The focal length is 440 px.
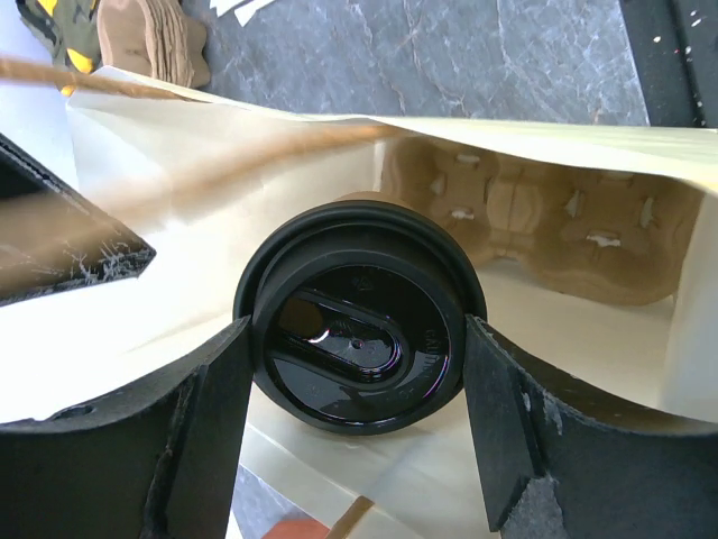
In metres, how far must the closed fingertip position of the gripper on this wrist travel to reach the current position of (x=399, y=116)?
0.280

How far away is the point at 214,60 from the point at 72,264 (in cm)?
42.7

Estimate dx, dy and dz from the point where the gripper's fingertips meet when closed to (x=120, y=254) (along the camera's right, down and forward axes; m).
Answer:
(-0.088, -0.025, 0.010)

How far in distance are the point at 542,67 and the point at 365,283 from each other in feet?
0.846

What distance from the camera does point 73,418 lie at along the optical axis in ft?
0.223

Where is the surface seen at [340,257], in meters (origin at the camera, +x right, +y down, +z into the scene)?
(-0.007, -0.004, 0.131)

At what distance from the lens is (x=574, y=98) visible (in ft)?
0.991

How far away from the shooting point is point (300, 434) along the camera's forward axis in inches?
6.66

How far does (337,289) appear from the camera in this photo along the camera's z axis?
0.458 ft

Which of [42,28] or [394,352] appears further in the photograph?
[42,28]

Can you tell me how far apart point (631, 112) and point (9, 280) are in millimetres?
339

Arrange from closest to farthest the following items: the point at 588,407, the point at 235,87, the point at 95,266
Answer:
the point at 588,407 → the point at 95,266 → the point at 235,87

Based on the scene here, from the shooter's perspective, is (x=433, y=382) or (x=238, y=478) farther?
(x=238, y=478)

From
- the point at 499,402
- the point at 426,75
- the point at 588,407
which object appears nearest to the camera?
the point at 588,407

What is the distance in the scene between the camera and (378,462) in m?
0.154

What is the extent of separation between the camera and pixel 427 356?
0.473 feet

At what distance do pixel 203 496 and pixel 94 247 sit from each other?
99mm

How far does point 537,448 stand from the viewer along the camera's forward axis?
84mm

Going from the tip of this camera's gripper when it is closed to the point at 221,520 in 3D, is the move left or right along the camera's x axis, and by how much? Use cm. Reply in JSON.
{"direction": "left", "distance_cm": 3.4}

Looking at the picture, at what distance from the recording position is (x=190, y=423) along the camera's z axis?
0.088 meters

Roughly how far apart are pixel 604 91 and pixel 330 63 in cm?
23.6

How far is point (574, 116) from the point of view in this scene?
0.305 m

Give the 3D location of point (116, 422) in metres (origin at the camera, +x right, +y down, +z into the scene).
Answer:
(-0.037, 0.022, 0.064)

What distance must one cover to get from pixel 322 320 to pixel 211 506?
62 mm

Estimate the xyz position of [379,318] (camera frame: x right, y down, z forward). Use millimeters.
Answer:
(4, 15, 139)

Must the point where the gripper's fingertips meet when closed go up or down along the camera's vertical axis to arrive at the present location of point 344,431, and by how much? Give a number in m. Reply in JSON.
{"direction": "down", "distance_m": 0.038}

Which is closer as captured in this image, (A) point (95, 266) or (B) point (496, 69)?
(A) point (95, 266)
